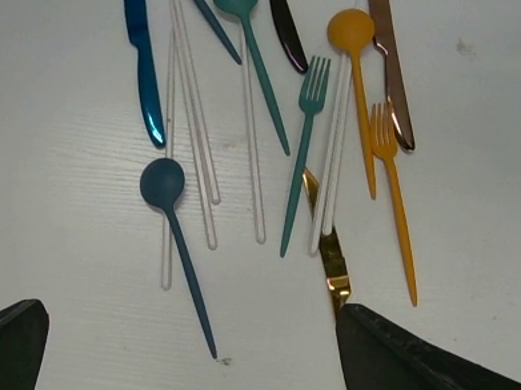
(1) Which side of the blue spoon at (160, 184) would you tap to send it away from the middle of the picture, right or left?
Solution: right
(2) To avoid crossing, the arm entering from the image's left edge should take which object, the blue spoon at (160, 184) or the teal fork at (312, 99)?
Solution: the blue spoon
